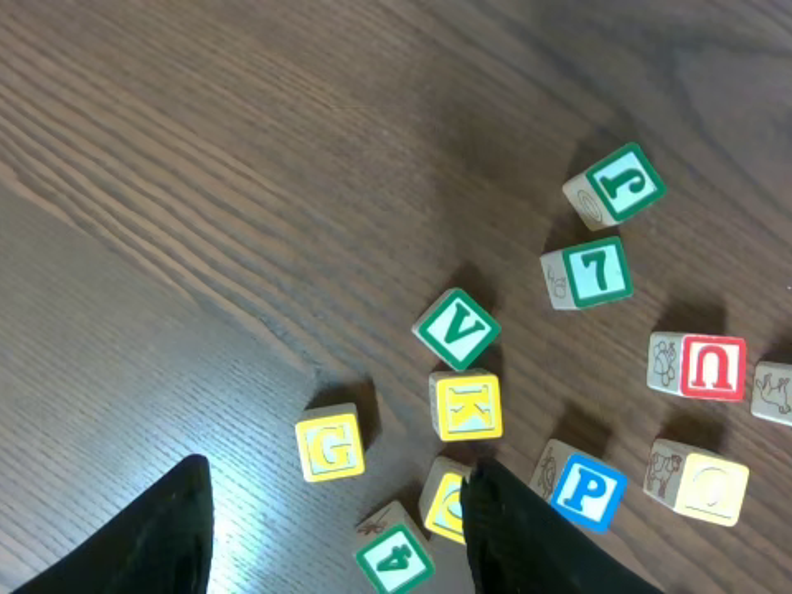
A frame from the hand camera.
Which way should the gripper move sideways to get away from the yellow-topped end cube seen at (x=713, y=485), left or right? Left
Which way along the image's horizontal axis does the yellow cube seen at (x=327, y=426) need to go to meet the yellow-topped end cube seen at (x=713, y=485)? Reply with left or right. Right
